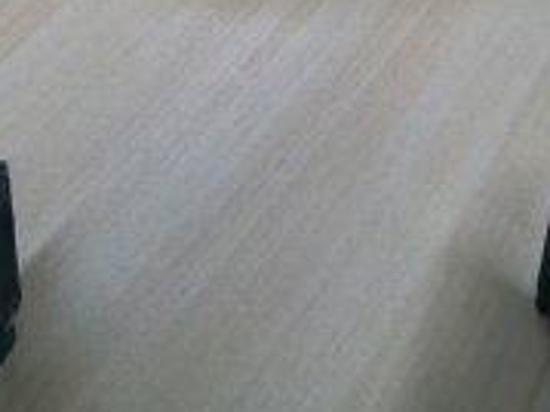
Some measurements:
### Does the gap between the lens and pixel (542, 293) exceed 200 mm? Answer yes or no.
No.

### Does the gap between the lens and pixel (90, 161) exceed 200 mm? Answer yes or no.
No.

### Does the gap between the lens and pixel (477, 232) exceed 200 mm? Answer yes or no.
No.

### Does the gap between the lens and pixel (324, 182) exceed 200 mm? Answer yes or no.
No.

